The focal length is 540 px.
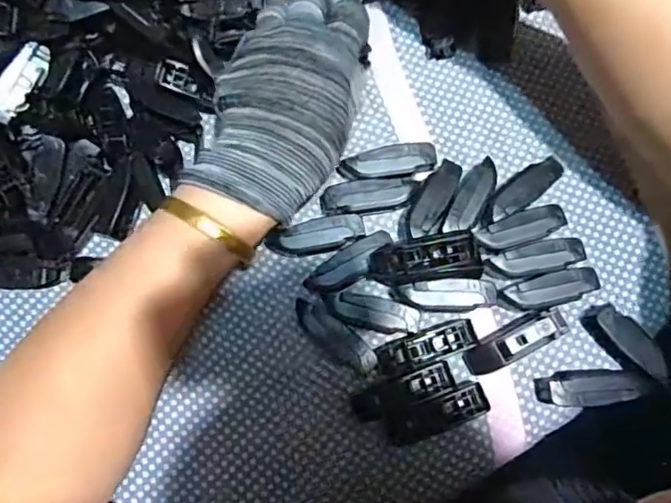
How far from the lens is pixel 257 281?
315 mm

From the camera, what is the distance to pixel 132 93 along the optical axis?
32.6 cm

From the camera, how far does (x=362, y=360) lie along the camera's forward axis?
0.302 m

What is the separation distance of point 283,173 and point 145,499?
19.0 centimetres

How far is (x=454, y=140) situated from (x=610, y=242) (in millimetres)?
109

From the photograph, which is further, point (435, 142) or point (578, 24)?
point (435, 142)

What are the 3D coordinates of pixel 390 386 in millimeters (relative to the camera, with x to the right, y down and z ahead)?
(30, 74, 298)

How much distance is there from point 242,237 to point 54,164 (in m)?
0.125

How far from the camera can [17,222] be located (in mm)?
300

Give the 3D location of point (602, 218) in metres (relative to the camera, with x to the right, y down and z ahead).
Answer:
(0.158, -0.020, 0.319)

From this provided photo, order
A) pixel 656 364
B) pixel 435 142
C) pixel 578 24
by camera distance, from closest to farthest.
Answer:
pixel 578 24
pixel 656 364
pixel 435 142

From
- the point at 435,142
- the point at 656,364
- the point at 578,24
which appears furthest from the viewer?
the point at 435,142

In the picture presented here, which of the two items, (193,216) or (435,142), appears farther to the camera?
(435,142)

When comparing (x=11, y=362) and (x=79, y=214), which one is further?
(x=79, y=214)

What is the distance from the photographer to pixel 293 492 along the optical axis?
0.287 metres

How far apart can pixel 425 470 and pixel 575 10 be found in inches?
9.48

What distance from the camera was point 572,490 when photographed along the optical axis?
1.043 feet

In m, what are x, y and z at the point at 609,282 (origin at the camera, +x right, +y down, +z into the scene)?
(0.158, 0.018, 0.311)

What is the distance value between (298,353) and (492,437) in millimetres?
115

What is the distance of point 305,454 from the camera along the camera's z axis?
0.293 metres

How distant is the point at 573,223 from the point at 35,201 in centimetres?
31.0

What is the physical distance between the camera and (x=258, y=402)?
299 mm

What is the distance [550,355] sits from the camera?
302 millimetres
